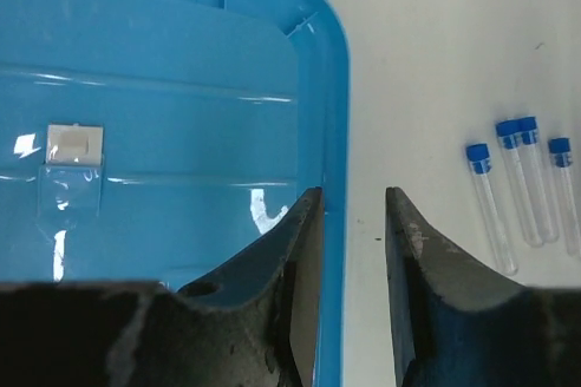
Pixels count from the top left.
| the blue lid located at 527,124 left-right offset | Right 11.0 centimetres |
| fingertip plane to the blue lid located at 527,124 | 11.2 centimetres |
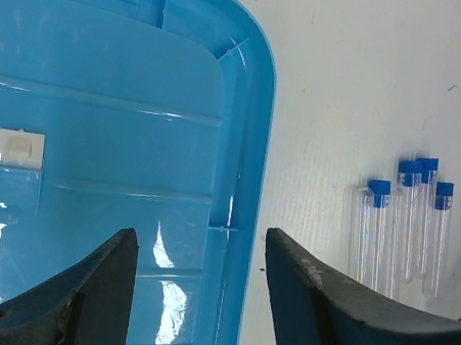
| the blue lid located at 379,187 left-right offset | Right 11.4 centimetres |
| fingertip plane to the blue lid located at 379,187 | 8.0 centimetres |
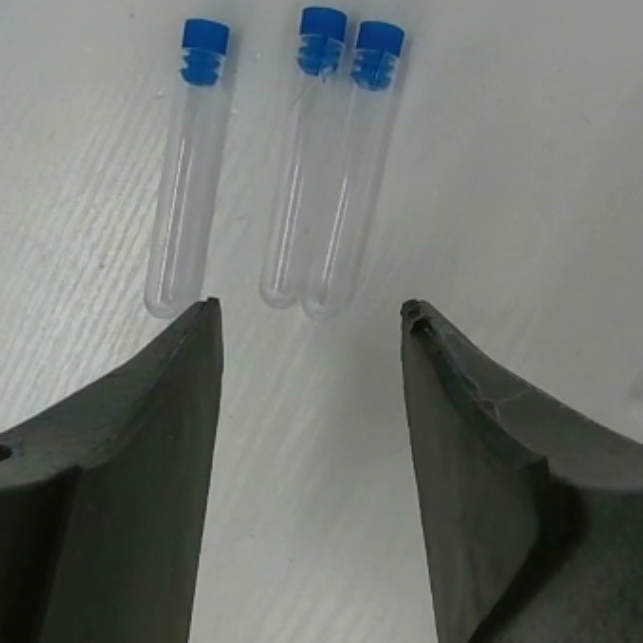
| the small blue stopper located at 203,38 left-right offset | Left 3.0 centimetres |
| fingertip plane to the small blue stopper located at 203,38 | 8.9 centimetres |
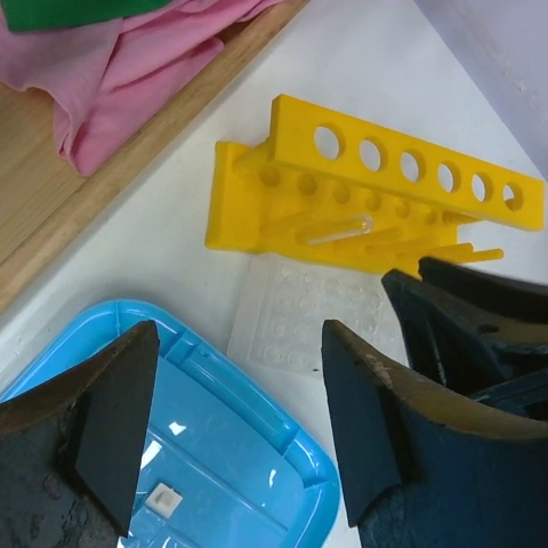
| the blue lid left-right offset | Right 1.1 centimetres |
